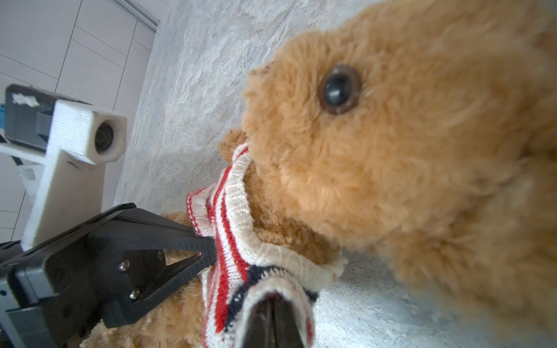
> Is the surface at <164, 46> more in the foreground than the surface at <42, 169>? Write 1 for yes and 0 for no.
0
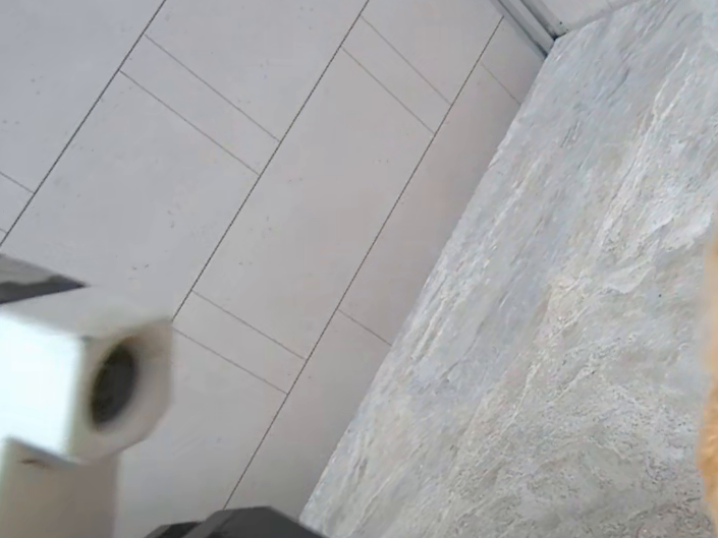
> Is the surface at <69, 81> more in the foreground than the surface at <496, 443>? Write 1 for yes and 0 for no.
0
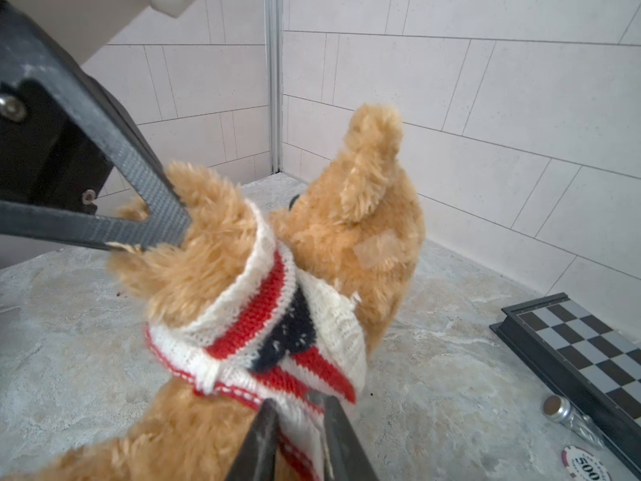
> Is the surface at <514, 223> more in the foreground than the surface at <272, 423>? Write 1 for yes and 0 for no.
0
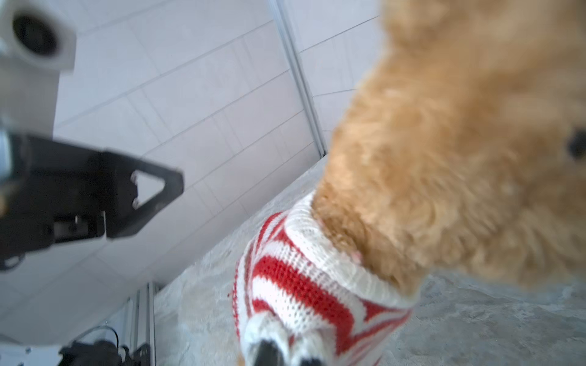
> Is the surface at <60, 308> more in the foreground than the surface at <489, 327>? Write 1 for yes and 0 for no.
0
